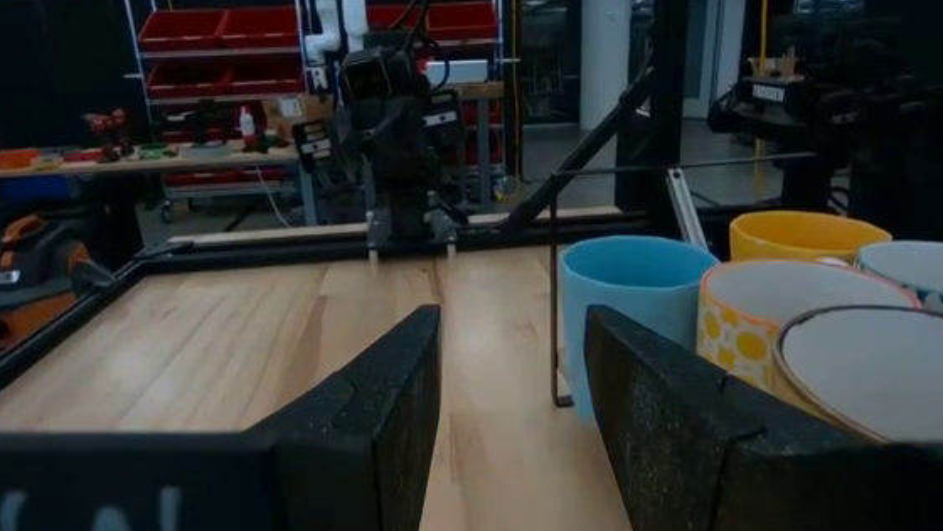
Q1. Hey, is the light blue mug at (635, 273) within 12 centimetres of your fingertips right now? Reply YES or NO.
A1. NO

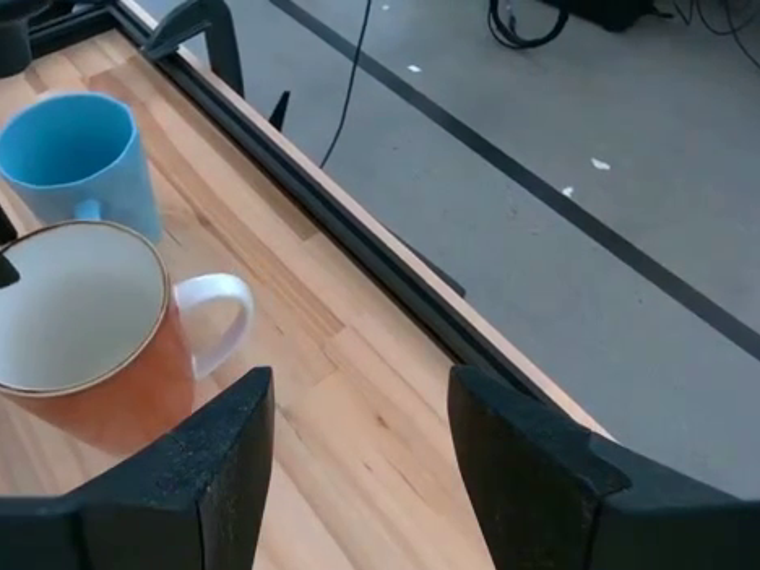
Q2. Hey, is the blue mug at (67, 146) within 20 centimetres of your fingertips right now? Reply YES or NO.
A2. NO

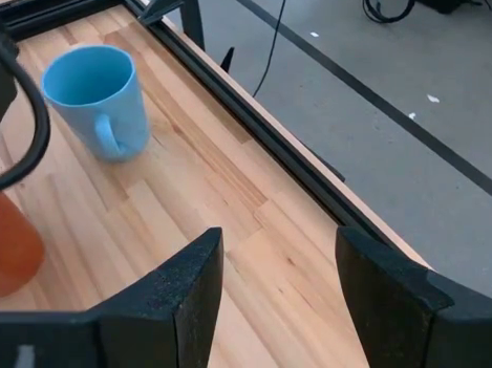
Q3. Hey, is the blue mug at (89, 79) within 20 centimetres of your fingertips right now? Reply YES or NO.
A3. NO

